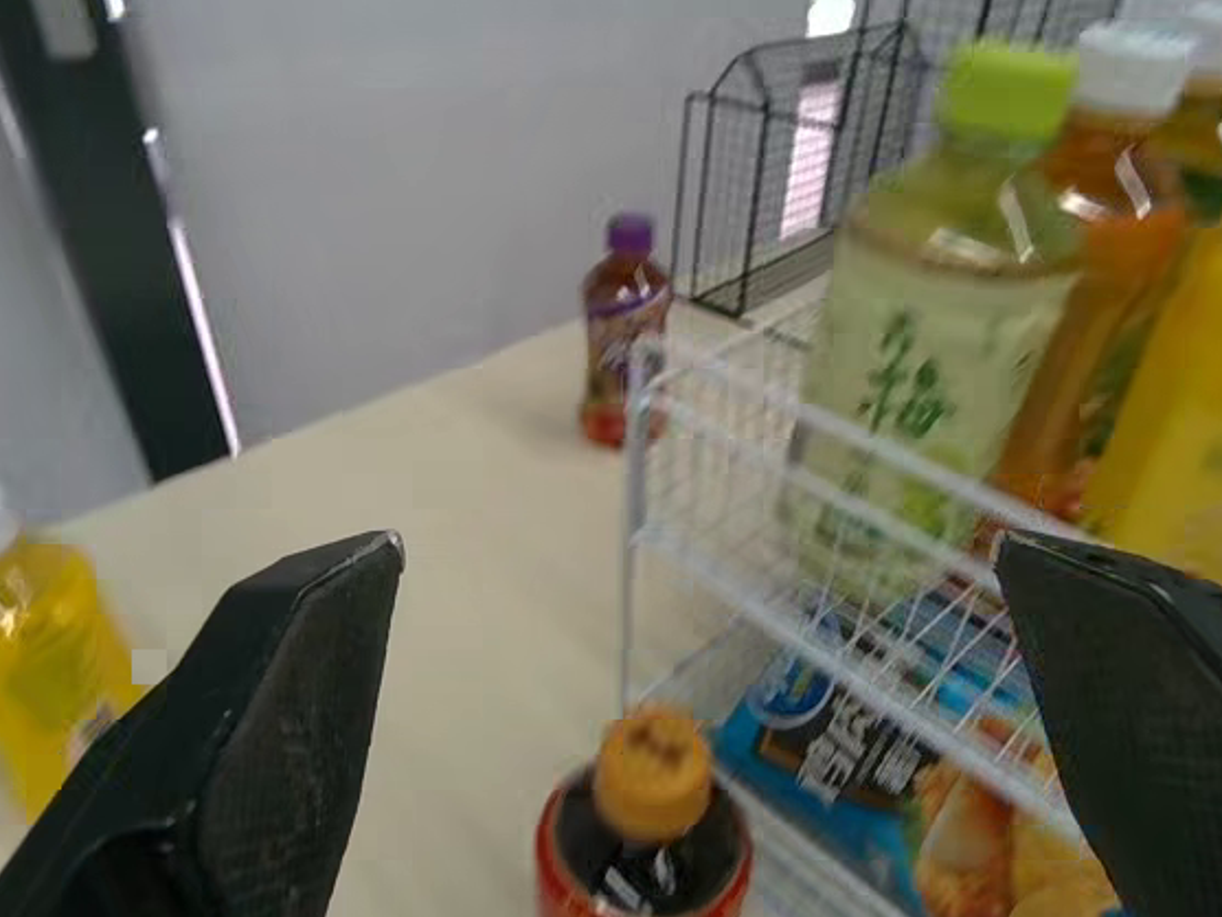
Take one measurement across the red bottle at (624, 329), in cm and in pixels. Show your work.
Physical span ≈ 4.9 cm
Edges: (586, 329), (662, 330)
Apparent span = √((662 − 586)² + (330 − 329)²) = 76 px
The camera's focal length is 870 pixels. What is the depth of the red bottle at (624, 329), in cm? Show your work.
Distance from the camera = focal length × physical span / apparent span = 870 × 4.9 / 76 = 56.1 cm
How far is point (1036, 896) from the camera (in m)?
0.283
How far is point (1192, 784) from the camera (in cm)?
7.0
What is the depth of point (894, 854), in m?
0.315
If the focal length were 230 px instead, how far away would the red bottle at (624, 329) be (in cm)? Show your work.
Distance from the camera = focal length × physical span / apparent span = 230 × 4.9 / 76 = 14.8 cm
